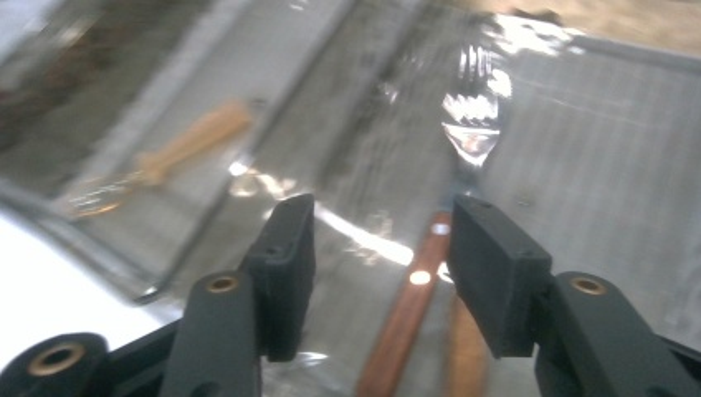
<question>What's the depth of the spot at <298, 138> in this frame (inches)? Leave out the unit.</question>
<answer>9.4</answer>
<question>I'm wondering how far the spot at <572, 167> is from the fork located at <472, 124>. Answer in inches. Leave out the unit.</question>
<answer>2.4</answer>
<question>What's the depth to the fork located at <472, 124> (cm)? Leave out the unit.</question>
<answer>21.8</answer>
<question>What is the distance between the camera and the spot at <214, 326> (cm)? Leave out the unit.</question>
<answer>5.8</answer>
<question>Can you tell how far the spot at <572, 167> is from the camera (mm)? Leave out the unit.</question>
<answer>196</answer>
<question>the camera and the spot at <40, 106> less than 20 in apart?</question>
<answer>Yes</answer>
